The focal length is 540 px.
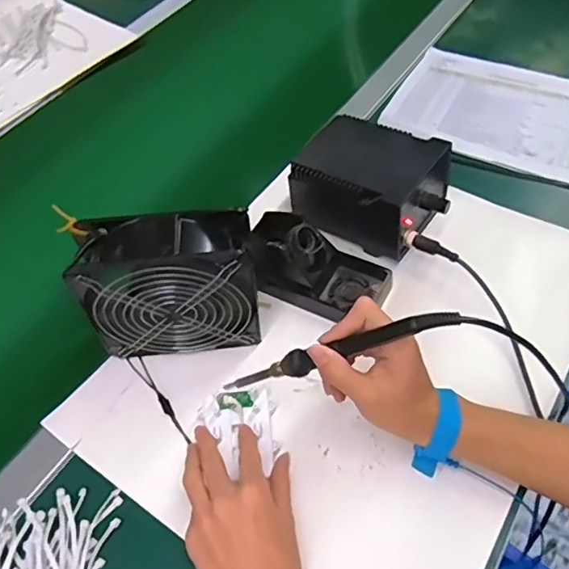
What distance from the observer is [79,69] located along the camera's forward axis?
2.745 feet

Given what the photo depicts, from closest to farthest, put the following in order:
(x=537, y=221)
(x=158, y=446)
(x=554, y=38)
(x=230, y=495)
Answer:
(x=230, y=495)
(x=158, y=446)
(x=537, y=221)
(x=554, y=38)

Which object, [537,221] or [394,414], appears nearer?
[394,414]

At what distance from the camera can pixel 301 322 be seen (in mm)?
561

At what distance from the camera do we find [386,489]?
458mm

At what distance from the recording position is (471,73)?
77.2cm

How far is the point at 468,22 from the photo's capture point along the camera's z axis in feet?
2.730

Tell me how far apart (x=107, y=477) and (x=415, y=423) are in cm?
26.8

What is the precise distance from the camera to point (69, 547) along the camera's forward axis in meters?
0.428

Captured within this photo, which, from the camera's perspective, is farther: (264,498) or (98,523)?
(98,523)

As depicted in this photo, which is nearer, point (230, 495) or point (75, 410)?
point (230, 495)

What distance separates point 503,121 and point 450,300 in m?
0.287

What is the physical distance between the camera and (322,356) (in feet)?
1.329

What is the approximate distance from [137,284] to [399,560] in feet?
1.003

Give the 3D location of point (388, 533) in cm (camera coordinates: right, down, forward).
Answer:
(8.5, 20.4, 44.0)

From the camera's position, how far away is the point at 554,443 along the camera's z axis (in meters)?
0.425

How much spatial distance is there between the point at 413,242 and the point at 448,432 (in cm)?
21.2

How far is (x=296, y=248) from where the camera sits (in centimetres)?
52.9

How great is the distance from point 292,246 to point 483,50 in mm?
483

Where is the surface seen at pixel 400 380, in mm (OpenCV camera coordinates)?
(88, 73, 411)

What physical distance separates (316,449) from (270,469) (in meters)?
0.047

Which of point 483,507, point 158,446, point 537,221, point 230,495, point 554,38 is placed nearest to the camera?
point 230,495

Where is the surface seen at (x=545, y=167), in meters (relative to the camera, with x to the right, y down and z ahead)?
(0.311, -0.139, 0.648)
